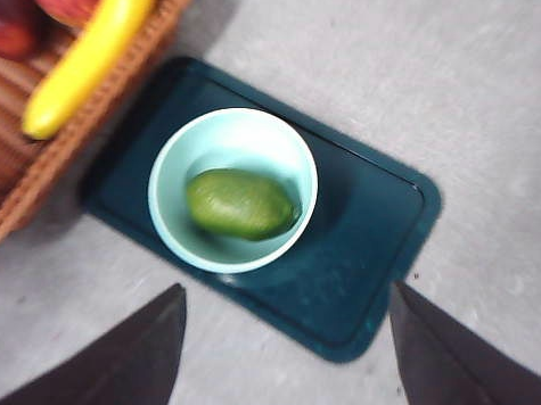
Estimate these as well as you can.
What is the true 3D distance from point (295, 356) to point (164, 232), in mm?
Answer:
134
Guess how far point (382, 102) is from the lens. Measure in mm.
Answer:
427
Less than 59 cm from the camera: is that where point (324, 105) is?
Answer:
Yes
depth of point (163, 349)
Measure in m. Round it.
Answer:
0.11
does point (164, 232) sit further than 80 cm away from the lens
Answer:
No
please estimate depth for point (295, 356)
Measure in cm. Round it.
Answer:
39
